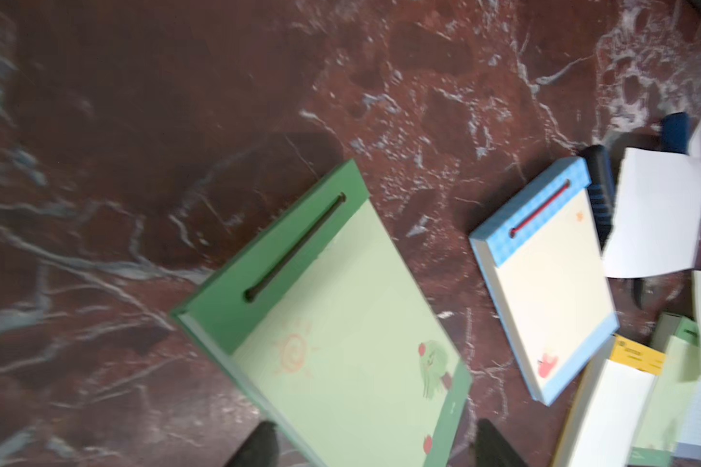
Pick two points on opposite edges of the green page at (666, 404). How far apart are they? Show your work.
Actual size ≈ 15.4 cm
Edge pixels: (655, 466), (684, 317)
Apparent size = √((684 − 655)² + (466 − 317)²) = 152 px
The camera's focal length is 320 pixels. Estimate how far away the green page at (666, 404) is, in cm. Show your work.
Distance = focal length × actual size / apparent size = 320 × 15.4 / 152 = 32.4 cm
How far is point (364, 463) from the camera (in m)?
0.13
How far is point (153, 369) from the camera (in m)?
0.14
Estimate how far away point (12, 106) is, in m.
0.11
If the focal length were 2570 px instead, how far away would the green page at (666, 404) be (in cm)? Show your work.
Distance = focal length × actual size / apparent size = 2570 × 15.4 / 152 = 260.4 cm
